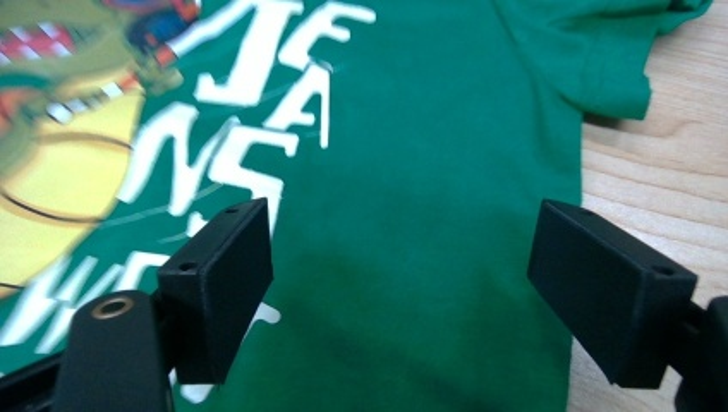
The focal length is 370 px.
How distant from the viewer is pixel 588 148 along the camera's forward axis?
0.450ft

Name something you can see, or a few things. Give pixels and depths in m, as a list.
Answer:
- sleeve (601, 52): 0.152 m

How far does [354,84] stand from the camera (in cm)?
15.1

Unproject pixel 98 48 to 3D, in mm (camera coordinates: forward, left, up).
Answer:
(163, 117, 69)

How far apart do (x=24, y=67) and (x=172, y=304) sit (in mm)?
164

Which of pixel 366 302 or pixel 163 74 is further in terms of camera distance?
pixel 163 74

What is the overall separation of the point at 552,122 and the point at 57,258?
176 millimetres

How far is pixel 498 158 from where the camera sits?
0.432 feet

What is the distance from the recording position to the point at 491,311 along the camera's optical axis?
0.351 feet

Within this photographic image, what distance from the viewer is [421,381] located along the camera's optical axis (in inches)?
3.91

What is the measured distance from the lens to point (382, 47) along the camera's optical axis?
0.162 metres

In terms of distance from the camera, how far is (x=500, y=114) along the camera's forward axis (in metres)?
0.142

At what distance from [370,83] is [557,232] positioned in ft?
0.316

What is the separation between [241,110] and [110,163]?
0.051 metres

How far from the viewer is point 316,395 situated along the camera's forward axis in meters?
0.098

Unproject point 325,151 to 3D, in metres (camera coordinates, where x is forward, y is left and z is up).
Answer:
(0.135, 0.014, 0.019)

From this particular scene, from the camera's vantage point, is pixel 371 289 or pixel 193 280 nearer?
pixel 193 280
